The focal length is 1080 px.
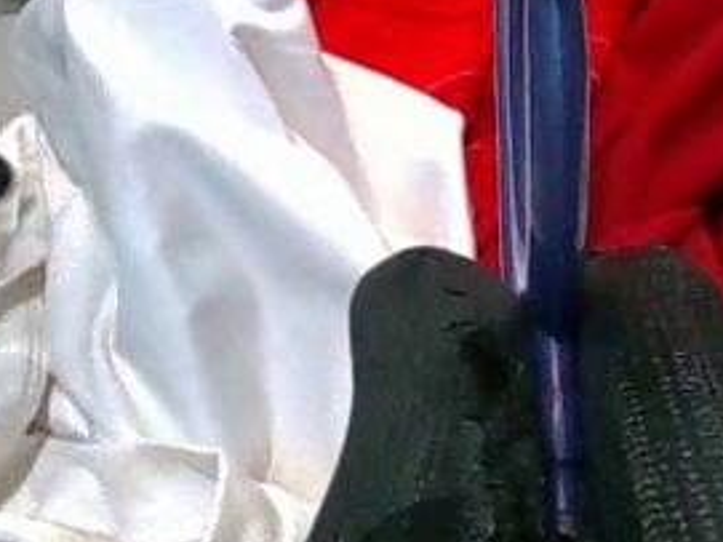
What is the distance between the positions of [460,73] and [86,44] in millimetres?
104

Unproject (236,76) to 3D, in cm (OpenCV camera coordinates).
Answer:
(-3.1, -4.8, 27.1)

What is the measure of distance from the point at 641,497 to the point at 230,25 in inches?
9.14

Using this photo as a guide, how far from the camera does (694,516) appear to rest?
0.060 m

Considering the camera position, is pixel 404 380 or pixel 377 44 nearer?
pixel 404 380

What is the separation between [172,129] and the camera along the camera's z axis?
262mm

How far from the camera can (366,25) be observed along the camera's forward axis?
0.368m

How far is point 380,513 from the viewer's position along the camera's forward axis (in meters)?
0.065

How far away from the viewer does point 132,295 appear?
0.267 metres

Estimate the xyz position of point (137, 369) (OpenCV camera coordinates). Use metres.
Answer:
(-0.055, 0.024, 0.275)

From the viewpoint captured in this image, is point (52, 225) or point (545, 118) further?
point (52, 225)

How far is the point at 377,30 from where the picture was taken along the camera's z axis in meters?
0.363

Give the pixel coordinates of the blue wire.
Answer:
[542,118]

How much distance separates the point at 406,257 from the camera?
9.1 centimetres

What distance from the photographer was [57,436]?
283mm

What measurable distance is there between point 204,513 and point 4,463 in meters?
0.069

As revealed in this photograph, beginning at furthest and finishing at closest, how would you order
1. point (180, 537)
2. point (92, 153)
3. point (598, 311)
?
point (92, 153), point (180, 537), point (598, 311)

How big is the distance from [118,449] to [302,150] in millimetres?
81
